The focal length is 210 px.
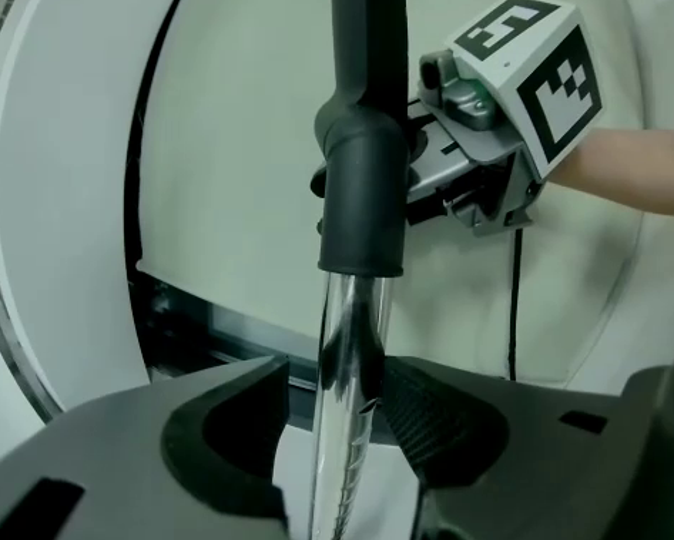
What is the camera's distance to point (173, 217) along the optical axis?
0.262m

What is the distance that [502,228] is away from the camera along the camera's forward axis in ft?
0.497

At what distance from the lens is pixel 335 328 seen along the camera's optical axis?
0.353 feet

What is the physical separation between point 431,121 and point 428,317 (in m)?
0.199

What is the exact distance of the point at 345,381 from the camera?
96 millimetres

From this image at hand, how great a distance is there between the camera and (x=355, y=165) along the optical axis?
0.085 meters

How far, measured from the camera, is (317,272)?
0.784ft

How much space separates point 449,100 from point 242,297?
28.8 cm

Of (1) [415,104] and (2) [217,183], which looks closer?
(1) [415,104]

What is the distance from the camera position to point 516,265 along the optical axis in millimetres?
202

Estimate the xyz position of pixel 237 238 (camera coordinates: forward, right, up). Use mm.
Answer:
(248, -123, 38)

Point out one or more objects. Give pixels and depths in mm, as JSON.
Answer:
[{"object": "black collar", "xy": [362, 197], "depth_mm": 86}]

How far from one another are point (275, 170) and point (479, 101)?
0.200 m

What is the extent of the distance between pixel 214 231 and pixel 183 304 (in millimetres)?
478

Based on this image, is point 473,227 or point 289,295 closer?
point 473,227

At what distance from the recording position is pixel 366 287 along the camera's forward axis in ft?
0.320

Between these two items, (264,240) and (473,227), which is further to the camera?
(264,240)

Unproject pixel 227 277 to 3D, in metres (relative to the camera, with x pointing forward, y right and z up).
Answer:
(0.266, -0.145, -0.011)
